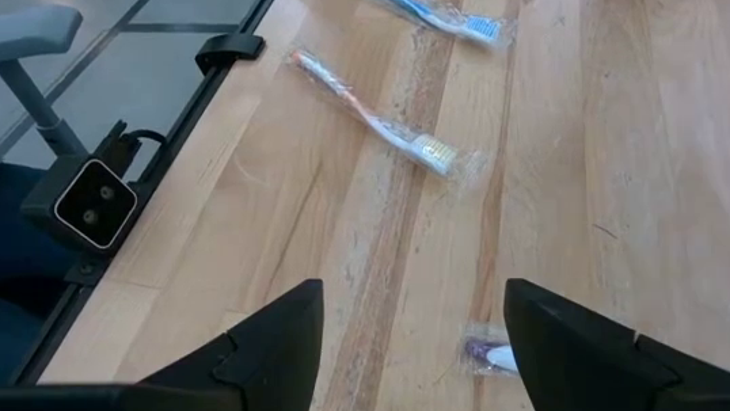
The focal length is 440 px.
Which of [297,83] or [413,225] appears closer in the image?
[413,225]

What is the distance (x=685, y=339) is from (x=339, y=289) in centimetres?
16.6

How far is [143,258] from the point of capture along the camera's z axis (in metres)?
0.27

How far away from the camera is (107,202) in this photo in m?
0.27

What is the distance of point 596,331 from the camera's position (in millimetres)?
74

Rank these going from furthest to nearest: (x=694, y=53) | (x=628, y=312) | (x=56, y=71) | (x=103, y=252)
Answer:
(x=56, y=71) → (x=694, y=53) → (x=103, y=252) → (x=628, y=312)

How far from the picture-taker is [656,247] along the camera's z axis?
0.728 feet

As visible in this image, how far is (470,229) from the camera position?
247mm

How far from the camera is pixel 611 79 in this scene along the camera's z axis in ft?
0.98

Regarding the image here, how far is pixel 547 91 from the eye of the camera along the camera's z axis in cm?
30.3

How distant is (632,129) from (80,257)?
1.165ft

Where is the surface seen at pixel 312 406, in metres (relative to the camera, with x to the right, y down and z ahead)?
(-0.024, 0.094, 0.203)

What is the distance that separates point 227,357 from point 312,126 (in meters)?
0.27

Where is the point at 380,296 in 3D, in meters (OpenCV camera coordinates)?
(0.008, 0.048, 0.231)

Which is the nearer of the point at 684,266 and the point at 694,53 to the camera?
the point at 684,266

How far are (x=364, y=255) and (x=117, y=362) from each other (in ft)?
0.47

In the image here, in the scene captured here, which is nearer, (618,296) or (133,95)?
(618,296)

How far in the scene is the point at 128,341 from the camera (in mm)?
239

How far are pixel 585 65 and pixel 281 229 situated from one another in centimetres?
24.0

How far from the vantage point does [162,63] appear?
6.182 ft

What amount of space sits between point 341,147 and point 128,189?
0.456ft

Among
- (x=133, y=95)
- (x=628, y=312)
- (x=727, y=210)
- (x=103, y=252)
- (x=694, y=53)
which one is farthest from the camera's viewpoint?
(x=133, y=95)

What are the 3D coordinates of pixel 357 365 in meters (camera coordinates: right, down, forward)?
(-0.004, 0.078, 0.211)
